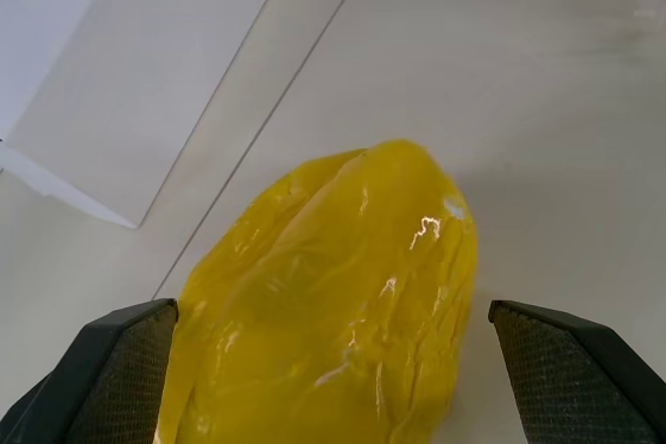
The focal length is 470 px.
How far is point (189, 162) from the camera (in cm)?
21.6
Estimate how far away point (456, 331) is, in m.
0.094
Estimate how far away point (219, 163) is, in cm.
20.5
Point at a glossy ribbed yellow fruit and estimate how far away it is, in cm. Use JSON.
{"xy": [321, 354], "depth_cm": 8.5}
